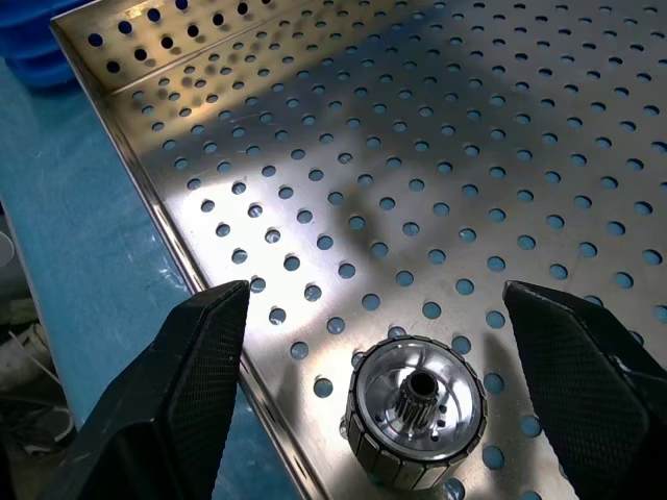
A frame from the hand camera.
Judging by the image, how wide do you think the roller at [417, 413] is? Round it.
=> 4 cm
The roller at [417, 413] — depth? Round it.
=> 10 cm
